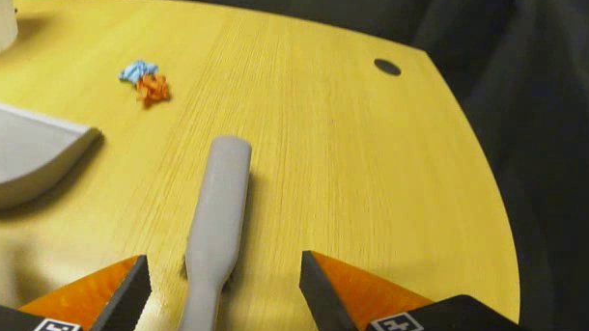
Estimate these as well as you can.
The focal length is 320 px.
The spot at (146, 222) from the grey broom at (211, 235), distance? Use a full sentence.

The direct distance between the spot at (146, 222) and the grey broom at (211, 235) works out to 7.5 centimetres.

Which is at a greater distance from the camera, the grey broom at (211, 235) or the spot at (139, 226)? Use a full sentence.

Between the grey broom at (211, 235) and the spot at (139, 226), the object deeper in the scene is the spot at (139, 226).

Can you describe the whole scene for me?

I am looking across a yellowish wood-grain table with a rounded edge and a dark round hole near its far side. A long grey handle is in front of my gripper, with part of a grey scoop-like object on the left and small blue and orange crumpled pieces further back. Dark fabric hangs behind and to the right of the table.

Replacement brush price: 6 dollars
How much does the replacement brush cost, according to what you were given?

6 dollars

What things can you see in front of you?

A grey handle, a grey dustpan-like object, blue and orange crumpled bits, a table, dark fabric and gripper fingers.

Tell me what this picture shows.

A grey-handled tool lies between my orange and black gripper fingers over a yellow wood-grain table, with a grey scoop-like object and some crumpled bits nearby.

